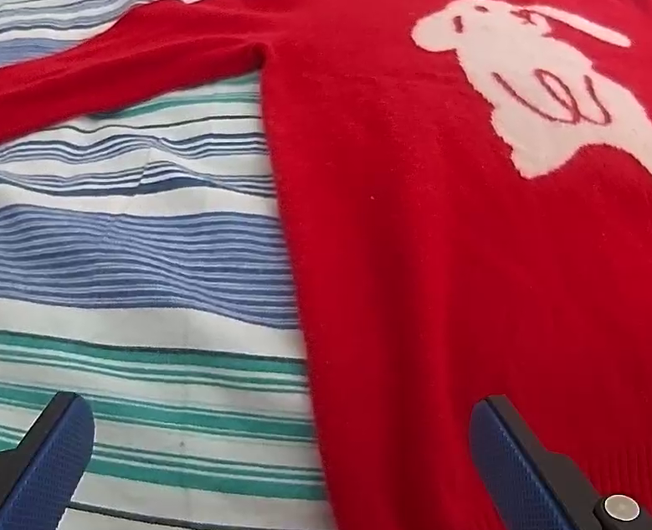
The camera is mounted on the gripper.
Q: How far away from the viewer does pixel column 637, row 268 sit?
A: roughly 19 centimetres
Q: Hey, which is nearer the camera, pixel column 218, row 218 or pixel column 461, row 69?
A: pixel column 218, row 218
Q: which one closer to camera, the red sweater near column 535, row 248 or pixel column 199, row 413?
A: pixel column 199, row 413
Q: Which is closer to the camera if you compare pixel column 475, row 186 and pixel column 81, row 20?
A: pixel column 475, row 186
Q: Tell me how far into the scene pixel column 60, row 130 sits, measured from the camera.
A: roughly 26 centimetres
